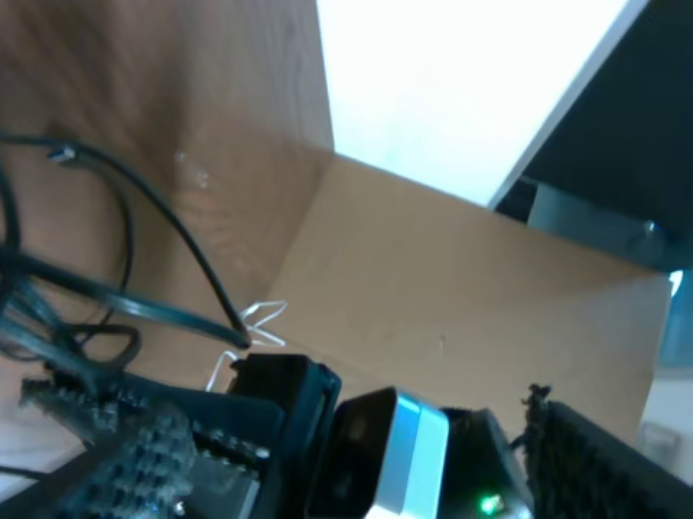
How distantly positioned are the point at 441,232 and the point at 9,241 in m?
0.792

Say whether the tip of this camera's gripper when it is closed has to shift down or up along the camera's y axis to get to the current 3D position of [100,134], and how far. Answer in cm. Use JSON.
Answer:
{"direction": "up", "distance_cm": 12.7}

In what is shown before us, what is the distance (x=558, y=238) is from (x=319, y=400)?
2.927 feet

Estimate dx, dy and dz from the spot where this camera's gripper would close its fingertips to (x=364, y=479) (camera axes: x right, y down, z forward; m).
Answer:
(0.003, 0.032, 0.044)

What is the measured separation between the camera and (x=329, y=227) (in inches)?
39.28

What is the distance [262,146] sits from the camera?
2.130ft

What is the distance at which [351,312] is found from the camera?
0.943m

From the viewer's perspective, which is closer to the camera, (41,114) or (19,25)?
(19,25)

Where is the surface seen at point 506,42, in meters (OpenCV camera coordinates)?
(0.199, -0.271, 0.575)

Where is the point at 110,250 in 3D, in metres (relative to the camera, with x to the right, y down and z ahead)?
(-0.207, -0.008, 0.416)

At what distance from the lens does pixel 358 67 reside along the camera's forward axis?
74.1 cm

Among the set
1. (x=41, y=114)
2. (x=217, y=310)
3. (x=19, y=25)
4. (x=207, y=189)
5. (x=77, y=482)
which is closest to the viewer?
(x=77, y=482)

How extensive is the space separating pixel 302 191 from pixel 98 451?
0.876 metres

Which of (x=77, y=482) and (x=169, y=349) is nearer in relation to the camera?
(x=77, y=482)

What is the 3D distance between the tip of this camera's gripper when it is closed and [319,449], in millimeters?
99

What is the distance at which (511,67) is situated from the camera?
23.93 inches

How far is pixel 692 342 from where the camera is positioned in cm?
166.8

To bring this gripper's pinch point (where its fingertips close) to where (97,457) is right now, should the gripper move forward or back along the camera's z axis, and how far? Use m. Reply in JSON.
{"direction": "back", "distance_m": 0.026}

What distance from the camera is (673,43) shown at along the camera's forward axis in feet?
3.161

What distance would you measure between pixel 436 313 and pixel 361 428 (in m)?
0.797

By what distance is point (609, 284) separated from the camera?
92.1 centimetres

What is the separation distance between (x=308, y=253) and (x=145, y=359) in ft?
1.559

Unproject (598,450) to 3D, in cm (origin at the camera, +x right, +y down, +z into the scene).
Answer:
(3.9, 3.0, 7.1)

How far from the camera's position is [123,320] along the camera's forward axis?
0.480 meters

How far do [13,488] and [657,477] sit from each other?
0.506 m

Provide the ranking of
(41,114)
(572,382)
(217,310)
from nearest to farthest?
(41,114)
(217,310)
(572,382)

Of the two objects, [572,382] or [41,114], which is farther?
[572,382]
